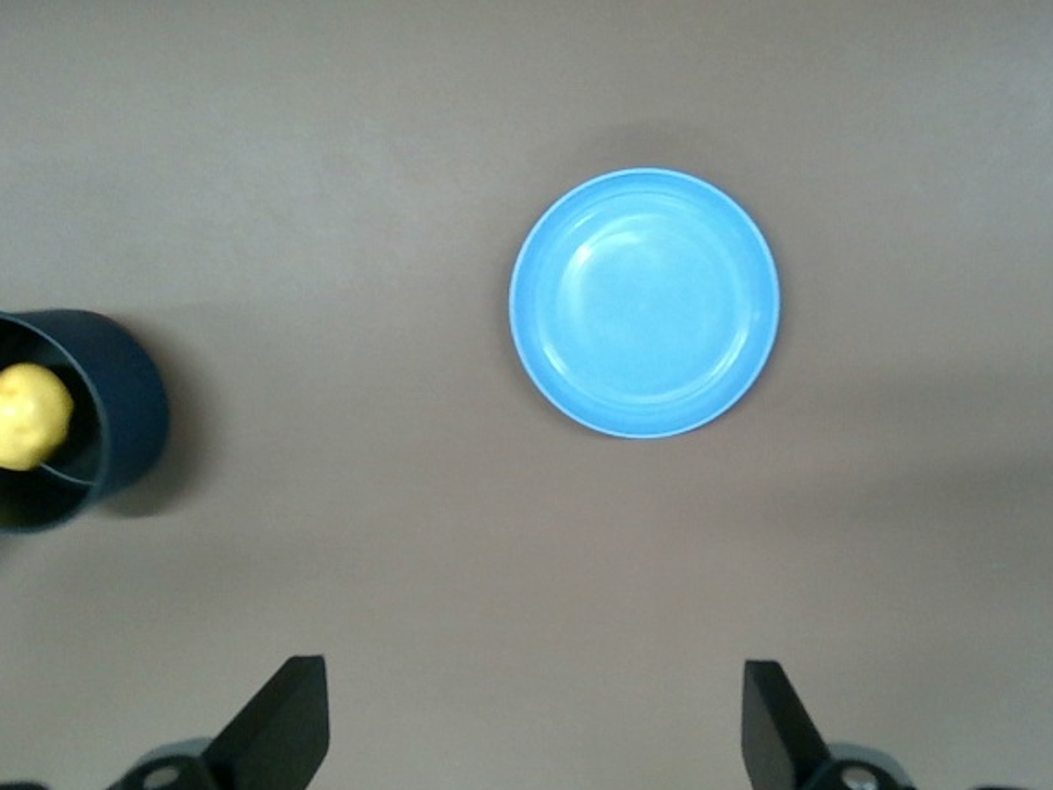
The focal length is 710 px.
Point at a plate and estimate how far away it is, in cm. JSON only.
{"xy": [646, 278], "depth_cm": 52.9}
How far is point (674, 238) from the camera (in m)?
0.521
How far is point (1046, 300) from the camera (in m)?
0.510
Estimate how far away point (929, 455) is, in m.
0.539
